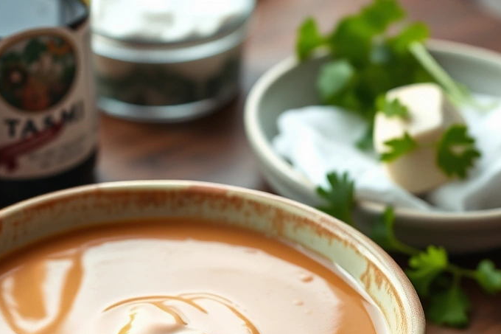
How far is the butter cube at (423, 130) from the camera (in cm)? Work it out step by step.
Edges: (419, 83), (419, 195)
Real size ~ 4.4 cm
Size in pixels = 195 - 83 = 112 px
Focal length ~ 1690 px
Distance from the camera = focal length * real size / size in pixels = 1690 * 4.4 / 112 = 66.4 cm
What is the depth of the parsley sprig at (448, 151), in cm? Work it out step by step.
Edges: (384, 142), (476, 161)
Real size ~ 3.6 cm
Size in pixels = sqrt((476 - 384)**2 + (161 - 142)**2) = 94 px
Distance from the camera = focal length * real size / size in pixels = 1690 * 3.6 / 94 = 64.7 cm
